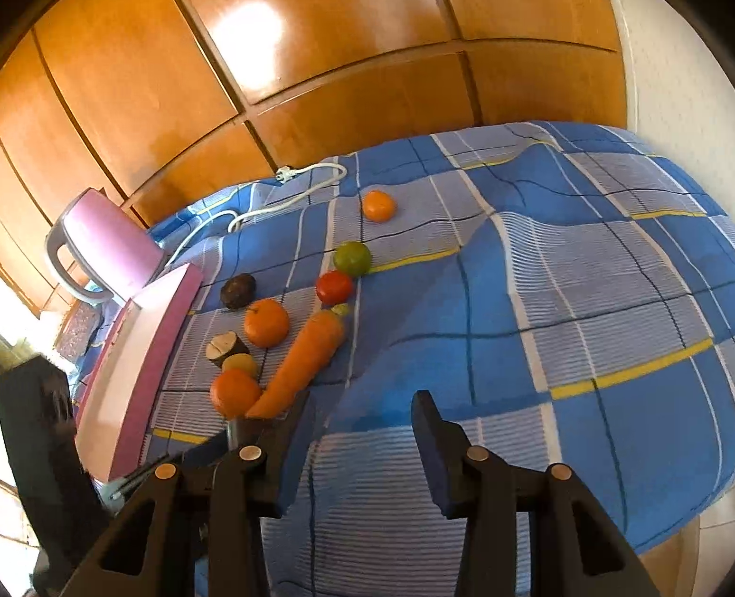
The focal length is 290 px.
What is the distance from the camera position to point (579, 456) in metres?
0.106

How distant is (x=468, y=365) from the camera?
163 mm

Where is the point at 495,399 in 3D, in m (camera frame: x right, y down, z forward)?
(0.072, 0.055, 0.146)

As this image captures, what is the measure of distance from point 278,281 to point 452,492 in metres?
0.270

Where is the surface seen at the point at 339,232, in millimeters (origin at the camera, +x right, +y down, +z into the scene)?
(-30, -73, 317)

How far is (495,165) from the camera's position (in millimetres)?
316

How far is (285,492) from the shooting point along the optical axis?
6.4cm

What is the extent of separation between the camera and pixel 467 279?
181mm

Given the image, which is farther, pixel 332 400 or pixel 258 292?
pixel 258 292

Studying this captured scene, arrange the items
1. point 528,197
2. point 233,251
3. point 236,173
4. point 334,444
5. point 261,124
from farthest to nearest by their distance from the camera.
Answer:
point 236,173
point 261,124
point 233,251
point 528,197
point 334,444

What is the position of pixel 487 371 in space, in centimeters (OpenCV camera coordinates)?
(7.1, 4.2, 15.9)

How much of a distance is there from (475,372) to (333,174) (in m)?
0.367

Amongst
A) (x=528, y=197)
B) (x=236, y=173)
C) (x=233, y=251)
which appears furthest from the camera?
(x=236, y=173)

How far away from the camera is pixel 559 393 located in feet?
0.435

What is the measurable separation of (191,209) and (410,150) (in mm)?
452

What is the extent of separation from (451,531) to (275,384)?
13.8 cm

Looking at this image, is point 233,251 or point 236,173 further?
point 236,173

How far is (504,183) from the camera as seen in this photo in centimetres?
28.3

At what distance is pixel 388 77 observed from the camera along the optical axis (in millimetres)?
380

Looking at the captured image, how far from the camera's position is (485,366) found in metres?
0.161

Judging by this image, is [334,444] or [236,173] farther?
[236,173]

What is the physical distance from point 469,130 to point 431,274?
13.08 inches

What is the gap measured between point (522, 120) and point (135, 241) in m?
0.738
